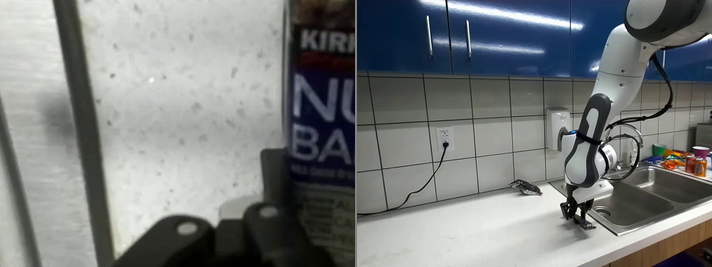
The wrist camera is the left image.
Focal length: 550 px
the packet near (348, 106) depth (from camera)	13.0 cm.
depth reading for the spot at pixel (258, 106)	18.0 cm.
the spot at pixel (10, 87) depth value	19.3 cm.
nearer item, the spot at pixel (189, 103) vs the spot at pixel (354, 235)	The spot at pixel (354, 235).
the spot at pixel (81, 261) depth value	21.8 cm.
